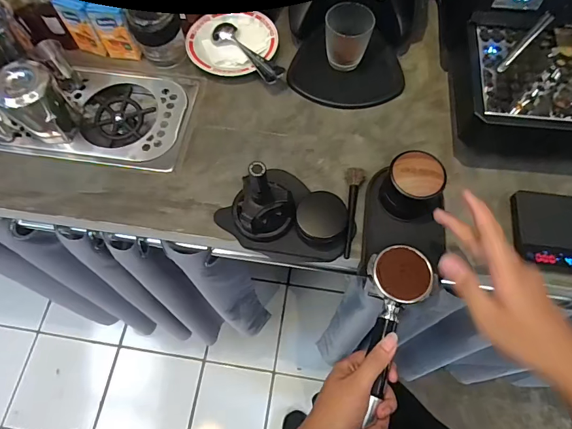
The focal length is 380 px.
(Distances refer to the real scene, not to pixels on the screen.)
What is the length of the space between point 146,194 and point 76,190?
0.096m

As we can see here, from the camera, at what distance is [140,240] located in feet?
1.932

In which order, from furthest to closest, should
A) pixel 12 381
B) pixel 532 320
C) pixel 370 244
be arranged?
pixel 12 381, pixel 370 244, pixel 532 320

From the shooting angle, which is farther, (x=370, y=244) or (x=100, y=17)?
(x=100, y=17)

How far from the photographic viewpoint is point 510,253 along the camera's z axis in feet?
1.160

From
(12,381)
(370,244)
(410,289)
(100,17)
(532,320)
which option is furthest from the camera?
(12,381)

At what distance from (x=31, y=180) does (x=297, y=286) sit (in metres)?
0.984

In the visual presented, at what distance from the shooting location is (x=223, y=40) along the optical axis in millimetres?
597

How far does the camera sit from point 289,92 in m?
0.580

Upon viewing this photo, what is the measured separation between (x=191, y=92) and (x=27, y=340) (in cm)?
124.4

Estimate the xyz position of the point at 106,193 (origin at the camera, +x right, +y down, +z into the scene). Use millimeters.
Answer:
(-243, -29, 519)

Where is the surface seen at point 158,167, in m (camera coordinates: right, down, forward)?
(-0.179, -0.065, 0.535)

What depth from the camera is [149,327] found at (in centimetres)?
117.8

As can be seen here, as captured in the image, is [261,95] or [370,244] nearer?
[370,244]

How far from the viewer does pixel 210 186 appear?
517mm

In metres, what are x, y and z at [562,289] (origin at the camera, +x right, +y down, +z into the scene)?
(0.334, 0.090, 0.462)

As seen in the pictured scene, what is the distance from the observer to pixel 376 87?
59.3 cm

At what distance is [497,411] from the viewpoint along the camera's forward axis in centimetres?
124.7

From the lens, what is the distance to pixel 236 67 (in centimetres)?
57.9

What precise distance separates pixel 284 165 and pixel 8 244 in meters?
0.466

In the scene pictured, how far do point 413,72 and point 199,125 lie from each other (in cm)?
34.1

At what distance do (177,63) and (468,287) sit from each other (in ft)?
1.750
